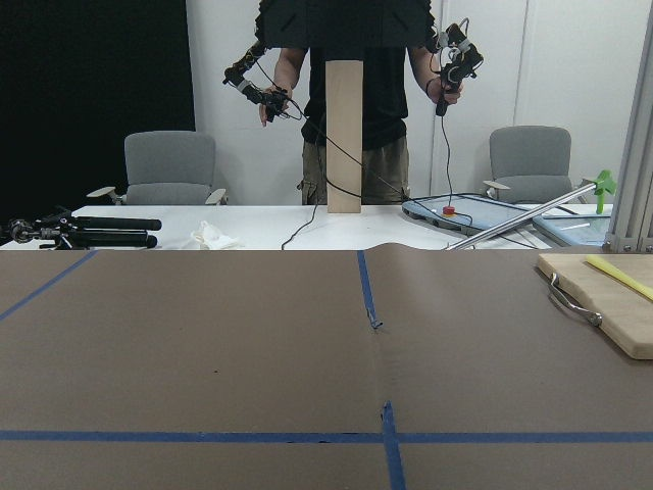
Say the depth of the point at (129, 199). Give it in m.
~2.244m
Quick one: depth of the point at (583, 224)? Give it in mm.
~1099mm
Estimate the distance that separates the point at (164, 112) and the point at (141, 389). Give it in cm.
~220.5cm
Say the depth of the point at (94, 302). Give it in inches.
~21.6in
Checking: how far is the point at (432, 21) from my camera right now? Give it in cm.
~118.1cm
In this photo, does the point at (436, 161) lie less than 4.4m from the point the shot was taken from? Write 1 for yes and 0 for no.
1
